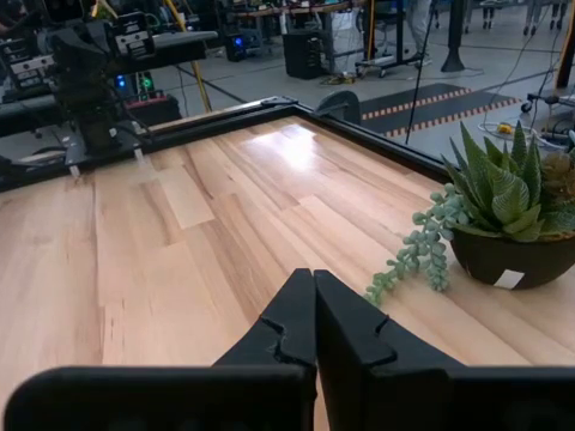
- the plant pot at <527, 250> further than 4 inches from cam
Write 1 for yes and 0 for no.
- 1
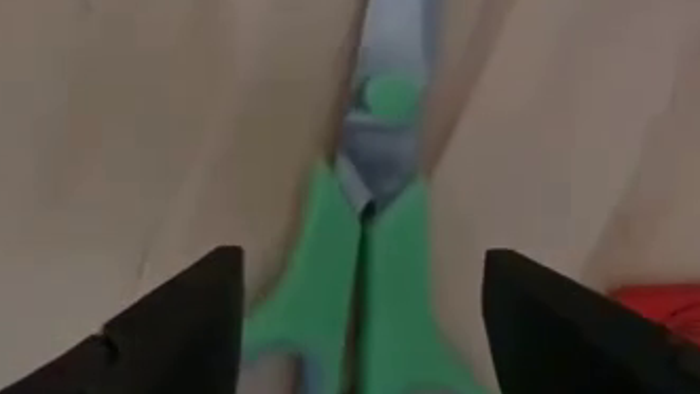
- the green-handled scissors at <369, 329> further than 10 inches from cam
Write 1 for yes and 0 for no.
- 0
